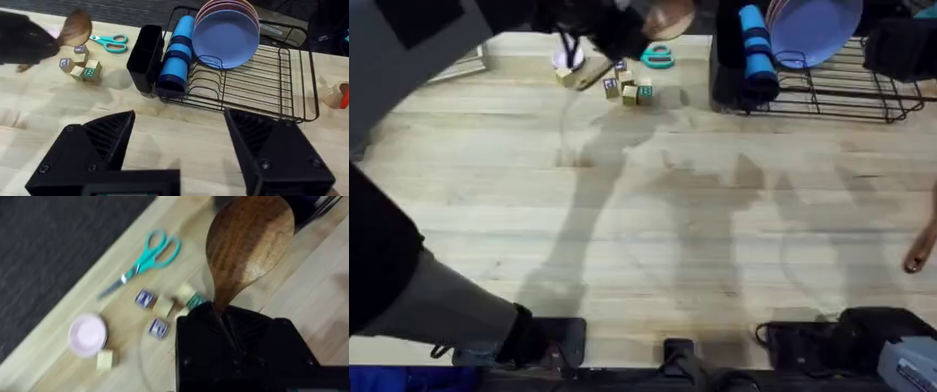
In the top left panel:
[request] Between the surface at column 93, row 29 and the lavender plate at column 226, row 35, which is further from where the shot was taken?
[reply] surface at column 93, row 29
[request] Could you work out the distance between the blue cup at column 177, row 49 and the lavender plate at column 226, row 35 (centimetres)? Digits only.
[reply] 13.8
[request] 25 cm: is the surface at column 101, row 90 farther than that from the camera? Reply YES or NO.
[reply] YES
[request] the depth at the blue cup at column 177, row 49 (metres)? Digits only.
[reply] 0.531
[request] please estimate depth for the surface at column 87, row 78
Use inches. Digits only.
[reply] 22.3
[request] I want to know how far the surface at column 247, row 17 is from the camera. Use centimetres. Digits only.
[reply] 47.7
